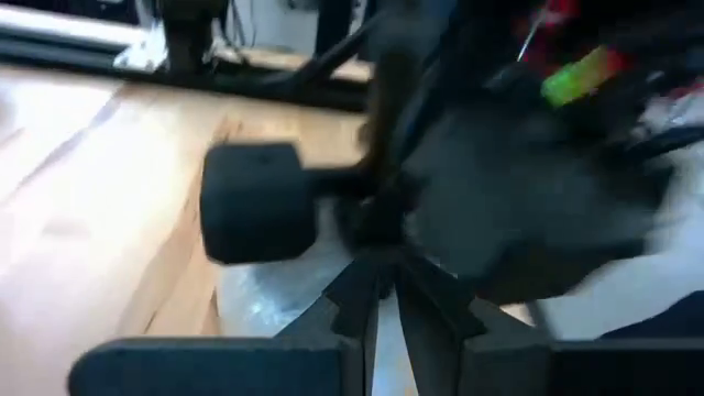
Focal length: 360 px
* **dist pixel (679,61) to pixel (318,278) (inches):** 5.2
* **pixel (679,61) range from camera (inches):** 3.4
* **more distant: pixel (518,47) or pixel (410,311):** pixel (518,47)
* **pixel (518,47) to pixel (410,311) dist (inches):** 3.7
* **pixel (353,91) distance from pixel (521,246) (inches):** 18.0
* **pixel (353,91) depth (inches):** 21.1
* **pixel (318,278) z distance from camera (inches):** 5.9
